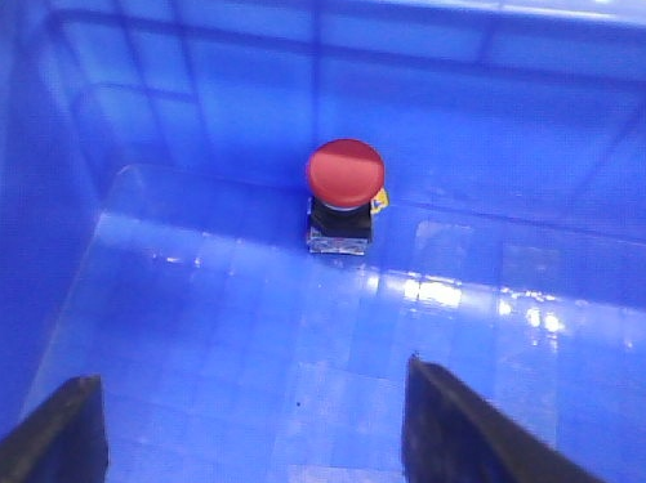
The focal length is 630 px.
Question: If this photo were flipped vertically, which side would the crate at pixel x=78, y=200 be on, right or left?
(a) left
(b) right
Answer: (a) left

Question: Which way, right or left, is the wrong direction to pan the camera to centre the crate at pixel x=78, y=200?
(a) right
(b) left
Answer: (a) right

